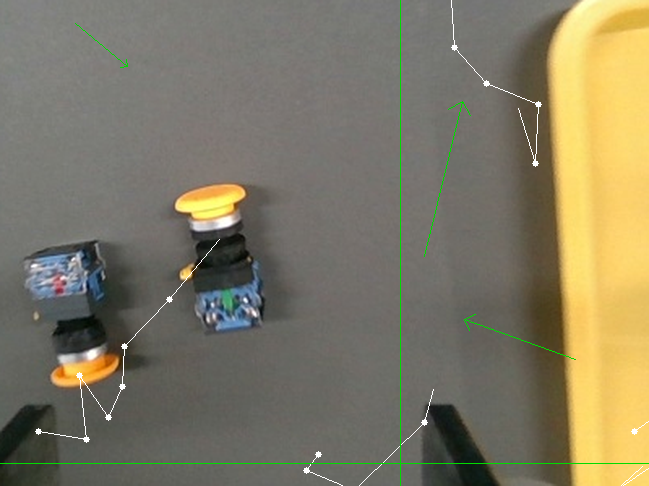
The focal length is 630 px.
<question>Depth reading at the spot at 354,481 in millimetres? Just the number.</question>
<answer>406</answer>
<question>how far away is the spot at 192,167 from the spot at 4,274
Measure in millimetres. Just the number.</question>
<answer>137</answer>
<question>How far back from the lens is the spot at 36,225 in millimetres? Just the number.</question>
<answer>364</answer>
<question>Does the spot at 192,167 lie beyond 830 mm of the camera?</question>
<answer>no</answer>
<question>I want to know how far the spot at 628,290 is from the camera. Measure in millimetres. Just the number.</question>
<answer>370</answer>
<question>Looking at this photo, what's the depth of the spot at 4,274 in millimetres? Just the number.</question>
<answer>371</answer>
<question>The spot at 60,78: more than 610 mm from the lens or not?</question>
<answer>no</answer>
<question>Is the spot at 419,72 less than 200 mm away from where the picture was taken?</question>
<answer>no</answer>
